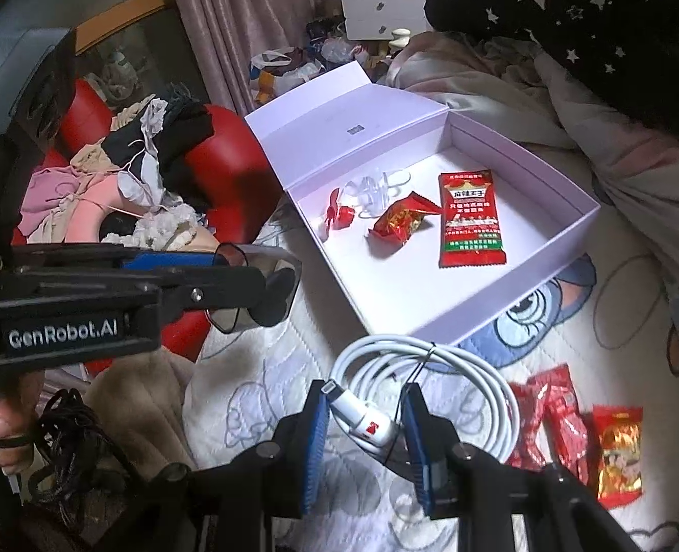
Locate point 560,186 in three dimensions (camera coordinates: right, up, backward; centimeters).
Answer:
(20.2, 8.8, -23.0)

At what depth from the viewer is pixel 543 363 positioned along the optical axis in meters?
0.198

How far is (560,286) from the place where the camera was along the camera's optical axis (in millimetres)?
220

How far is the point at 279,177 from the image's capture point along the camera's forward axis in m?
0.357

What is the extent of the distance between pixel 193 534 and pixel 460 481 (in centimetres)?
6.9

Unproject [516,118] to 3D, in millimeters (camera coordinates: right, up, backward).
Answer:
(215, 203, -311)

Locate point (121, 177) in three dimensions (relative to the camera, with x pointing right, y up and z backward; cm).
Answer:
(-55.4, 25.7, -62.8)

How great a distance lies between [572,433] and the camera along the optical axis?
155mm

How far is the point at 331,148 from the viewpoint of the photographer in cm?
35.5

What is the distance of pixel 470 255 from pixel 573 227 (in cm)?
10.1

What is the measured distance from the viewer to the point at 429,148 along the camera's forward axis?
1.183ft

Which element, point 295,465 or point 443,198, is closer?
point 295,465

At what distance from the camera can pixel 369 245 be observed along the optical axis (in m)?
0.316

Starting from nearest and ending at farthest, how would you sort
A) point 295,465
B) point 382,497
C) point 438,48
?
1. point 295,465
2. point 382,497
3. point 438,48

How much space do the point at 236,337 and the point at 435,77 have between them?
42.3cm

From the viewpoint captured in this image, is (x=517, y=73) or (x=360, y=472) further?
(x=517, y=73)

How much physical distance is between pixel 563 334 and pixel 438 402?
118 millimetres

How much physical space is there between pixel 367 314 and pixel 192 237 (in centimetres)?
50.5

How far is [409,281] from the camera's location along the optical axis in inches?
11.04

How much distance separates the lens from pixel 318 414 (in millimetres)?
98

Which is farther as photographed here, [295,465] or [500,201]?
[500,201]

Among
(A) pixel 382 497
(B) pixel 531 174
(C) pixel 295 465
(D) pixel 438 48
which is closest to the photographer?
(C) pixel 295 465

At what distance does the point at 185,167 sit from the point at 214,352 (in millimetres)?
516
